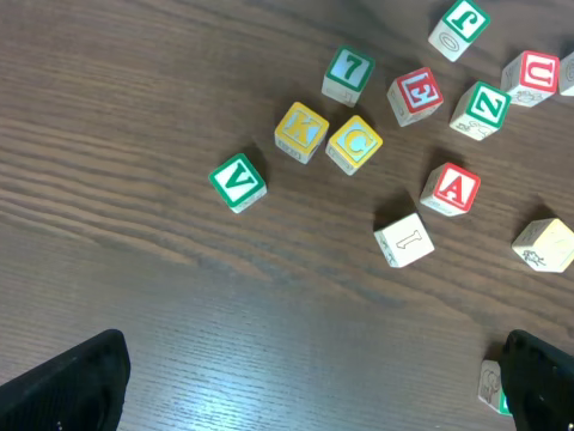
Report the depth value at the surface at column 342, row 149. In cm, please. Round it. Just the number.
28
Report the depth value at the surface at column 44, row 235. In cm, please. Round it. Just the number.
30
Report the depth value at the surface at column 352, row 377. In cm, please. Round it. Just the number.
29
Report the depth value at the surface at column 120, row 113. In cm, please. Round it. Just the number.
31
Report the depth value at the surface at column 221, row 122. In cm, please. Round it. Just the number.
31
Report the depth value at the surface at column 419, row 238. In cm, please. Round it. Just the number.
27
